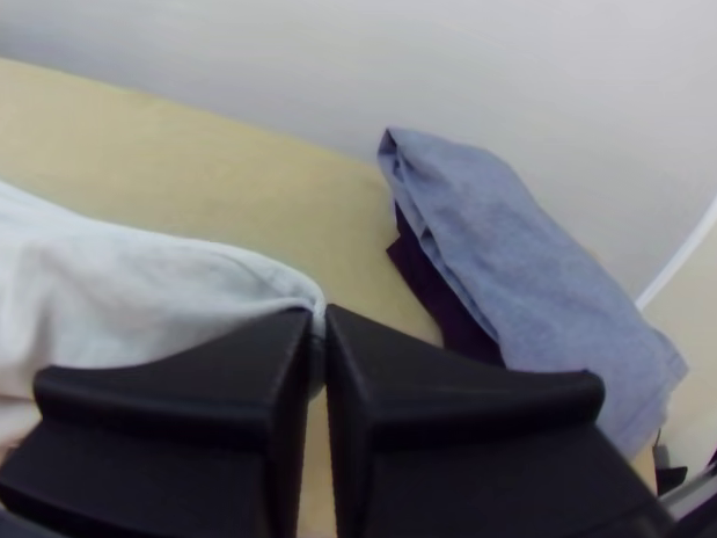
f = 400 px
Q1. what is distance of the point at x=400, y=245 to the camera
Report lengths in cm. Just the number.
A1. 34

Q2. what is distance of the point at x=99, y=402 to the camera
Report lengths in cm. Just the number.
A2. 4

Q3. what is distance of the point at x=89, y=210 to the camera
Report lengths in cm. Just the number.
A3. 27

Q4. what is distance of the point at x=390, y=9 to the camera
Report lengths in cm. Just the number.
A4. 39

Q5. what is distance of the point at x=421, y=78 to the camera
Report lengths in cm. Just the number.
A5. 45

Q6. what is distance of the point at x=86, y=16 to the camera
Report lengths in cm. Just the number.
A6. 41

